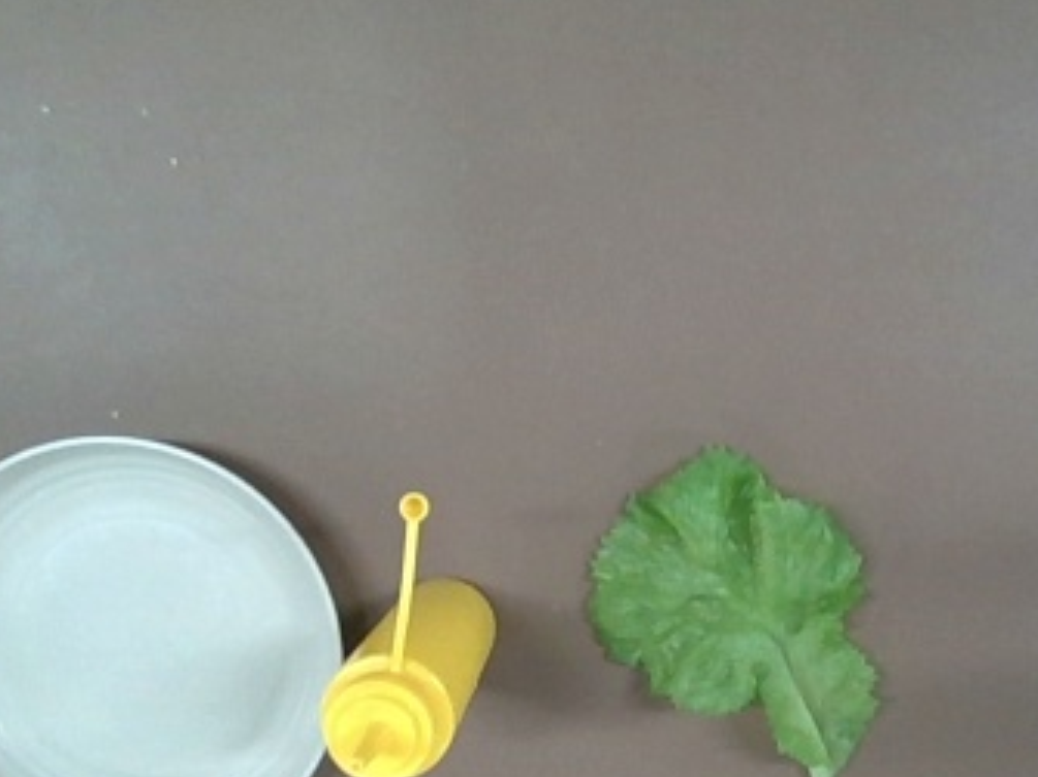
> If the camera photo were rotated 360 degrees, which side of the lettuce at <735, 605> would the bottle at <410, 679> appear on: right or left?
Left.
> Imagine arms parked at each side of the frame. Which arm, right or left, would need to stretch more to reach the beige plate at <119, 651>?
Right.
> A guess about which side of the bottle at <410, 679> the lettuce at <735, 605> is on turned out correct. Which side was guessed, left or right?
Right.
